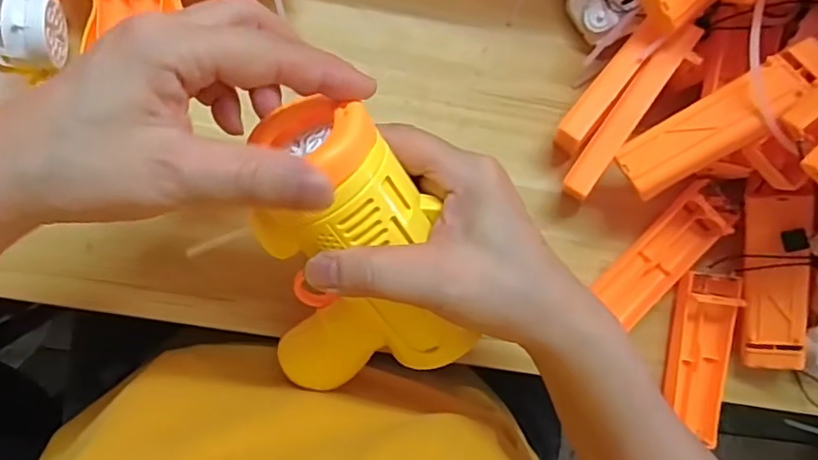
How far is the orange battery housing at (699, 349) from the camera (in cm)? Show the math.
Opposite edges: (733, 276), (701, 441)
True span ≈ 10.5 cm
Span in pixels = sqrt((733 - 701)^2 + (441 - 276)^2) = 168 px
Focal length ≈ 610 px
Distance = focal length * true span / span in pixels = 610 * 10.5 / 168 = 38.1 cm
